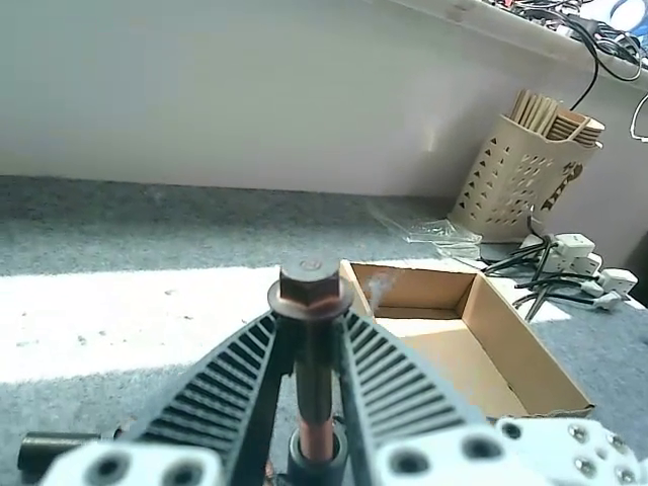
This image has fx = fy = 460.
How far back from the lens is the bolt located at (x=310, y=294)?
0.113 m from the camera.

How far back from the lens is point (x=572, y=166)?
0.599 m from the camera.

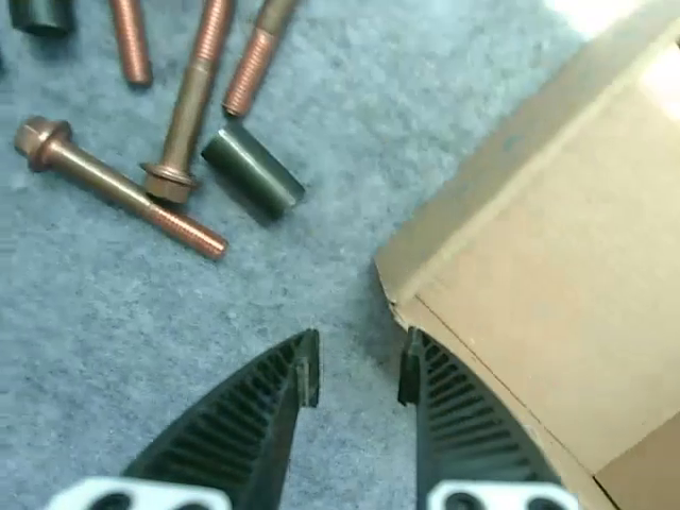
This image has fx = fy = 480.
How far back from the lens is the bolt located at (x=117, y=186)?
0.166 m from the camera.

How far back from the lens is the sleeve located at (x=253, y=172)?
0.163 m from the camera.

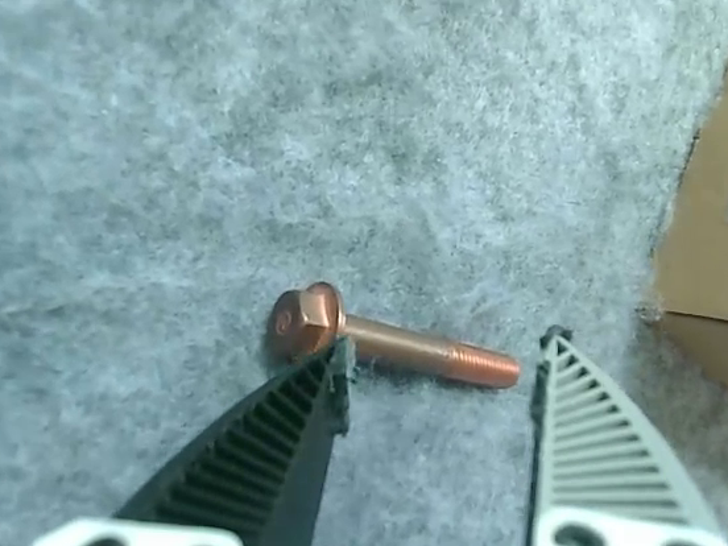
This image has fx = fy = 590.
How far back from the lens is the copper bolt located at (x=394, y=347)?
0.139 m from the camera.

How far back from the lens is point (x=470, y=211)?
0.159 m from the camera.

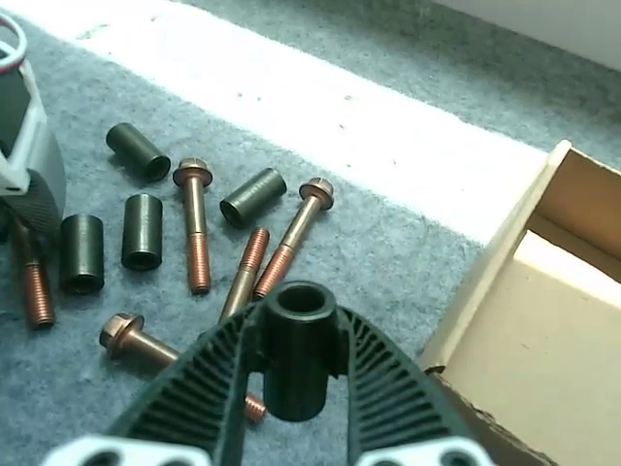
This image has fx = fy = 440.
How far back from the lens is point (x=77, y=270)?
0.191 m from the camera.

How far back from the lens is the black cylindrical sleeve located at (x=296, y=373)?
0.113 m from the camera.

